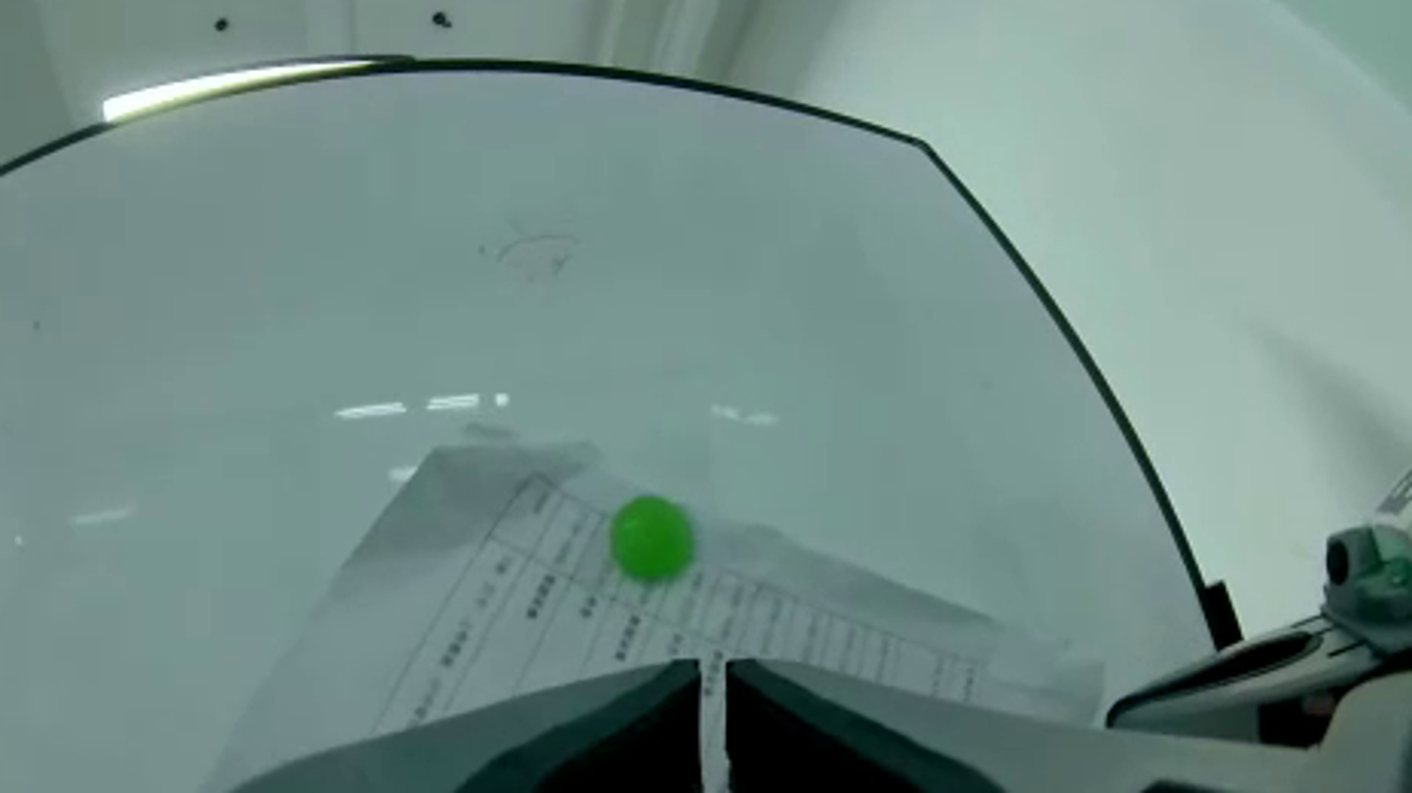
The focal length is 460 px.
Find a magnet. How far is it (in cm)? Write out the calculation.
Position in the image: (648, 544)
Opposite edges: (652, 495), (652, 584)
Size in pixels = 584 - 495 = 89 px
True size ≈ 3.2 cm
Distance = focal length * true size / size in pixels = 460 * 3.2 / 89 = 16.5 cm
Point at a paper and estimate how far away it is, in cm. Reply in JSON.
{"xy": [498, 574], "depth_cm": 14.6}
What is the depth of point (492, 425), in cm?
17.2
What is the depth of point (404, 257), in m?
0.197
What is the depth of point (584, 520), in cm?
16.5
